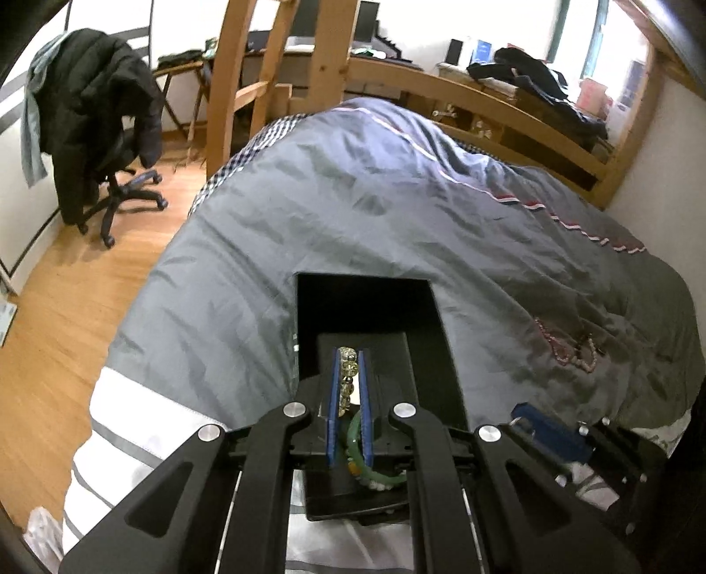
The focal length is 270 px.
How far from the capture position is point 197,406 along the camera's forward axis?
0.15 m

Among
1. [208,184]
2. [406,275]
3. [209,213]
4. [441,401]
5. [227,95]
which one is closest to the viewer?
[441,401]

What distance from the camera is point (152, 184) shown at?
1224mm

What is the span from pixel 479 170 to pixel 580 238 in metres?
0.28

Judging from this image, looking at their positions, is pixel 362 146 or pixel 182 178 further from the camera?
pixel 182 178

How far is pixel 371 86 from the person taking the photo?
4.849 feet

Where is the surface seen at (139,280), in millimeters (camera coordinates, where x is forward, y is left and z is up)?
(851, 846, 52)

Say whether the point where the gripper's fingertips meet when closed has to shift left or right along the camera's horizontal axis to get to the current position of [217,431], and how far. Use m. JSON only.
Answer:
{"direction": "left", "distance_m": 0.038}

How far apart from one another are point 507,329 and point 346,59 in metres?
0.72

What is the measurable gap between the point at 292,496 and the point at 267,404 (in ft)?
0.25

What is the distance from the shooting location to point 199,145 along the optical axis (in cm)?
157.7

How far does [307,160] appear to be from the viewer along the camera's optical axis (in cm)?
31.2

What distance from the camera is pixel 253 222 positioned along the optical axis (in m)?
0.26

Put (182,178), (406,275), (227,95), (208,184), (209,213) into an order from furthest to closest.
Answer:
(182,178) > (208,184) > (227,95) > (406,275) > (209,213)

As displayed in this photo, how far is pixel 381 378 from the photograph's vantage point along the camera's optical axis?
3.81 inches

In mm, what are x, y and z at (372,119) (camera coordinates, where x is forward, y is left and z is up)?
(397, -37, 297)

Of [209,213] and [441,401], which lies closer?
[441,401]

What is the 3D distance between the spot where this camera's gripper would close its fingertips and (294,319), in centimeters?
6.4

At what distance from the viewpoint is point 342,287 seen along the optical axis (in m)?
0.22

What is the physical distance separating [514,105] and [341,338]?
936 mm

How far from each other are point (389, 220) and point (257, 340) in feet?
0.71

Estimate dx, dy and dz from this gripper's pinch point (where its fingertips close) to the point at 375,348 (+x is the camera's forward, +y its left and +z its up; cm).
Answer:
(12.4, -2.4, -1.7)

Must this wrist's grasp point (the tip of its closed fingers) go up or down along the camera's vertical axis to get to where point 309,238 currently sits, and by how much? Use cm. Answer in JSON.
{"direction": "up", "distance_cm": 9.1}

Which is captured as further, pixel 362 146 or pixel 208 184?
pixel 208 184

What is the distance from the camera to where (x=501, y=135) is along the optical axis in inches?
27.93

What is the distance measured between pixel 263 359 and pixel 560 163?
111.5cm

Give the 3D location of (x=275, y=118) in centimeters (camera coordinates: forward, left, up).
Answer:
(64.7, 21.6, 50.3)
